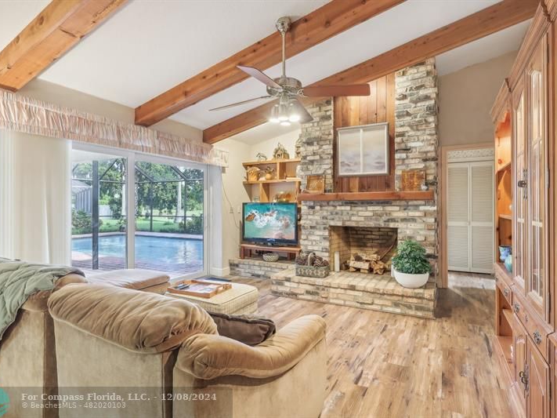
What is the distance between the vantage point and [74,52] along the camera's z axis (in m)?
2.83

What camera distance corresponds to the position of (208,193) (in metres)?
5.45

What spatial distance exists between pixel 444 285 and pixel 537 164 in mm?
3655

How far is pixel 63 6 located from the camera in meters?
2.13

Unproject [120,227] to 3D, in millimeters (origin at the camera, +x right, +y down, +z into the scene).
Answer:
(-2105, 241, 4103)

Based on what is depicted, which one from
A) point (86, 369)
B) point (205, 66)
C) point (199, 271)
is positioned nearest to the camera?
point (86, 369)

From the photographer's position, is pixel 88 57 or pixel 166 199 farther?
pixel 166 199

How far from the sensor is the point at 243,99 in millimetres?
4261

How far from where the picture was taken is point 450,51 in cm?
372

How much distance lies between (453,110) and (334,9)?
2.64m

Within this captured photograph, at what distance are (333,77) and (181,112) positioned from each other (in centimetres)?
222

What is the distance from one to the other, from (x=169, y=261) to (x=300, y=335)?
427 centimetres

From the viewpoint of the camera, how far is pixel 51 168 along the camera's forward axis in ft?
10.2

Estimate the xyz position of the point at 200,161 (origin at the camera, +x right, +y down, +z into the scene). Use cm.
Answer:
(-125, -77, 494)

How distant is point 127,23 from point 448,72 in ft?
13.6

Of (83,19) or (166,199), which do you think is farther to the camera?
(166,199)

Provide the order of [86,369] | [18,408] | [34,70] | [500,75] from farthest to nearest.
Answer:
[500,75] > [34,70] > [18,408] > [86,369]

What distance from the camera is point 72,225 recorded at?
3.55 meters

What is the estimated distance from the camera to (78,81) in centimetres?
324

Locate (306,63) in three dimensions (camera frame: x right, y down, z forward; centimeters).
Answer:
(35, -176, 360)

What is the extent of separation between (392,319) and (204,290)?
2.13 m

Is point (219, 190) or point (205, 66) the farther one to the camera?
point (219, 190)

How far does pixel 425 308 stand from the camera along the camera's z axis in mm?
3332
